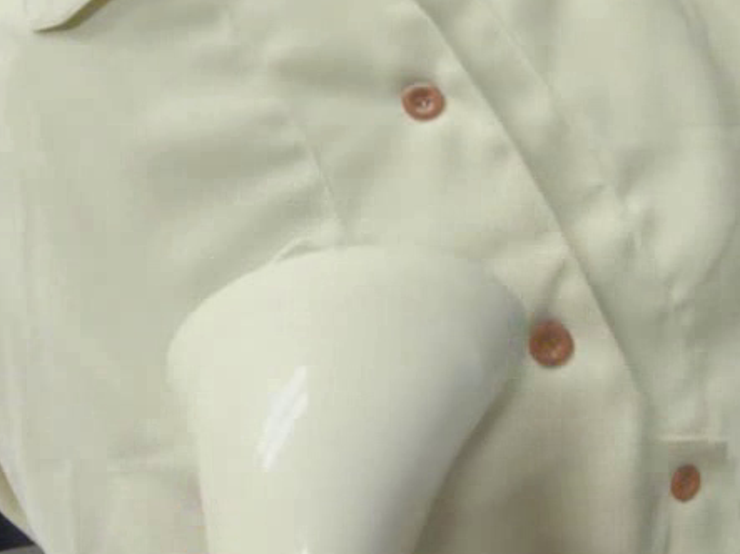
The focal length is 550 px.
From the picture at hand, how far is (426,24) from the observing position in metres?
0.174

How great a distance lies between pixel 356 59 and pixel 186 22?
0.072 meters

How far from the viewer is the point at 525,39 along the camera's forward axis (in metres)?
0.179

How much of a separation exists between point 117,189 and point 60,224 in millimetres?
28

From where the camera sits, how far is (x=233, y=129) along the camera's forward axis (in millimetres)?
178

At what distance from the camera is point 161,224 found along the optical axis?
7.04 inches

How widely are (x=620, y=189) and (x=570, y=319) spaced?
5.7 cm

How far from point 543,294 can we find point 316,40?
0.411 ft

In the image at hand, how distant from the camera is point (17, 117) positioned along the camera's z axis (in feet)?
0.615

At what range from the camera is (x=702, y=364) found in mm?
174

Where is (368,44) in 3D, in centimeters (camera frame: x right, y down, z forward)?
(0.2, -9.4, 17.6)

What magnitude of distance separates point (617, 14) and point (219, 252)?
184 millimetres

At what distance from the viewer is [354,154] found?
0.177 metres

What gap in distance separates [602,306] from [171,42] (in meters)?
0.191

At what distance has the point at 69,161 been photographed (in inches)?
7.21

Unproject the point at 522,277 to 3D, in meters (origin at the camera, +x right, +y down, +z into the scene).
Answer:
(0.048, -0.001, 0.170)

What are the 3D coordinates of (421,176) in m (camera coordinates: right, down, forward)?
(0.017, -0.038, 0.175)

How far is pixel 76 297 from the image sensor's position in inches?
6.99
